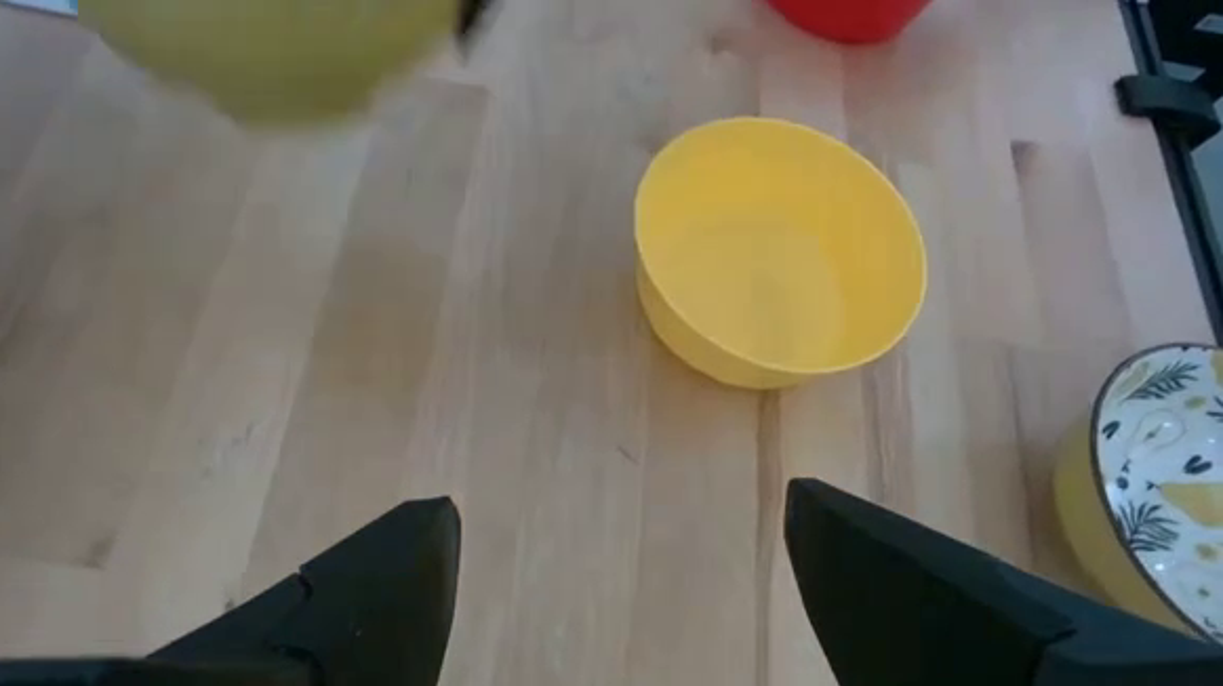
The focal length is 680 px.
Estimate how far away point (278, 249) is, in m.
0.29
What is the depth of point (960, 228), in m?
0.34
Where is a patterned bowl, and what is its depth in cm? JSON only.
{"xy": [1141, 453], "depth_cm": 28.3}
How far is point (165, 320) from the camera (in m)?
0.27
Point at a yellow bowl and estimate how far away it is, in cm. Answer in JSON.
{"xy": [775, 230], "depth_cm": 31.2}
